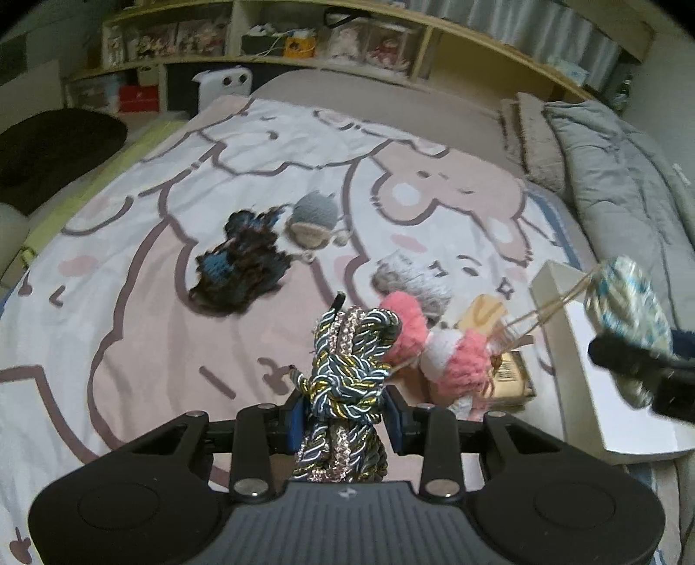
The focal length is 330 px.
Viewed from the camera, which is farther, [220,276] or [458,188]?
[458,188]

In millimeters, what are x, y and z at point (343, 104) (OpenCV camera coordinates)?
(-7, -543, 703)

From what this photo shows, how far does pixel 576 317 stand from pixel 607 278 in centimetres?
29.7

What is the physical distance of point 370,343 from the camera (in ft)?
0.451

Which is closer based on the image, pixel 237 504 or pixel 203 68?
pixel 237 504

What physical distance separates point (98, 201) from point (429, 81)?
1336 millimetres

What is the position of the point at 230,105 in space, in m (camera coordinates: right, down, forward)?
(-0.245, -0.445, 0.549)

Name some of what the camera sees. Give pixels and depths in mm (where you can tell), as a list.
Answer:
- pouch [626,296]
- grey knitted cap [313,217]: 330 mm
- folded grey quilt [630,196]
- black chair [52,148]
- grey fluffy ball [413,278]: 309 mm
- dark blue-brown knit [239,265]: 245 mm

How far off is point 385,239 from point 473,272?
0.404 feet

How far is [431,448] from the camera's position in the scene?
77 millimetres

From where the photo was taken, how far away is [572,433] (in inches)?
10.11

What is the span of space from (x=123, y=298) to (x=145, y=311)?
1.14 inches

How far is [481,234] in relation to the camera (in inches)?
17.80

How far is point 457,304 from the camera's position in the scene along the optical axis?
13.94 inches

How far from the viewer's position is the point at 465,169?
57.9cm

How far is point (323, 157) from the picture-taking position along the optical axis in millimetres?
489

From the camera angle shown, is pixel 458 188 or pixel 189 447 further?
pixel 458 188

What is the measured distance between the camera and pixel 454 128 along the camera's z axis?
786mm
